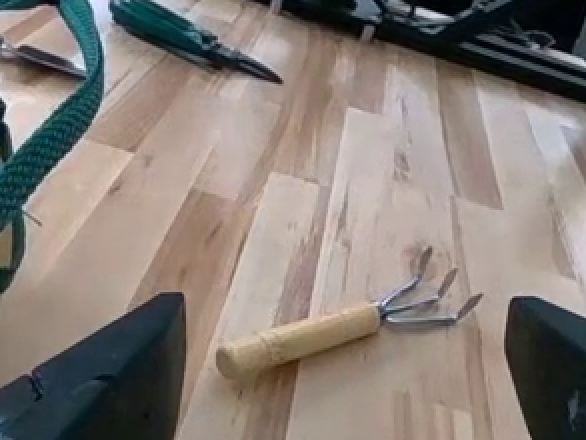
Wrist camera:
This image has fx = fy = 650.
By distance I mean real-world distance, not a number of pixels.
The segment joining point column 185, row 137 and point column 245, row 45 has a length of 20.2 centimeters.
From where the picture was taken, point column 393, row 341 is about 34.9 centimeters away.
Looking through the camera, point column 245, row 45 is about 63.1 centimeters away.
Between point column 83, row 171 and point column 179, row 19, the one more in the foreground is point column 83, row 171.
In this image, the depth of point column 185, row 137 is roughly 46.4 centimeters.
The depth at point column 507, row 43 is 78.8 centimeters.
